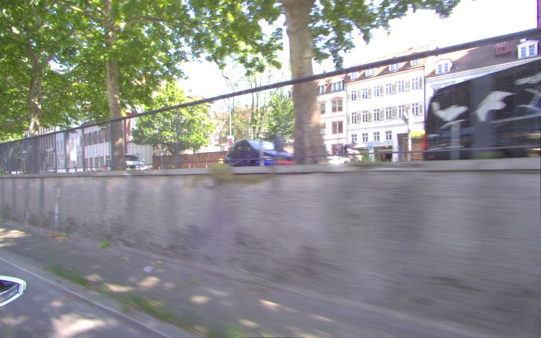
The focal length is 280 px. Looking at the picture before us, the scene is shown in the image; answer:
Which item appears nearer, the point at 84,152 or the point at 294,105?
the point at 294,105

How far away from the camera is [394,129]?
132 feet

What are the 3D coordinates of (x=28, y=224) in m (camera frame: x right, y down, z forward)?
(-6.57, 1.31, 7.52)

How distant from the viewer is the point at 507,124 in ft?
7.54

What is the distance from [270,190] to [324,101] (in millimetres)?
1179

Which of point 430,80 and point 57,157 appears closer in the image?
point 430,80

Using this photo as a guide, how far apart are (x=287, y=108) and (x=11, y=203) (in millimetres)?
9452

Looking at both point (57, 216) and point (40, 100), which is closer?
point (57, 216)

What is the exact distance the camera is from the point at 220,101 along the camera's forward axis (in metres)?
3.98

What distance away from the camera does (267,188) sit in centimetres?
339

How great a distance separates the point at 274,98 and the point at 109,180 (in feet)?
12.4

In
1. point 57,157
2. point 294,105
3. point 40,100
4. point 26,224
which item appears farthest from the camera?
point 40,100

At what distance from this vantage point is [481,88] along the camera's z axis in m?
2.32

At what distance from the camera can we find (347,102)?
2.97 m

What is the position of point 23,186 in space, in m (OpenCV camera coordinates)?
(-6.98, 0.34, 7.80)

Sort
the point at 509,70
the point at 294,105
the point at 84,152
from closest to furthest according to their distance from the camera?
1. the point at 509,70
2. the point at 294,105
3. the point at 84,152

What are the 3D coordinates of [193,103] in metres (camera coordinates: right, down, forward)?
(-1.18, -1.05, 4.26)

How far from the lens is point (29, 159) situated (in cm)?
799

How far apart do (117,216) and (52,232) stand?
110 inches

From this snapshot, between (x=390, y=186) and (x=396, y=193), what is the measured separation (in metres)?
0.08

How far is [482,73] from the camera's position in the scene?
2317 mm

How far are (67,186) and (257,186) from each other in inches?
208

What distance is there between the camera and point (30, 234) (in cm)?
645
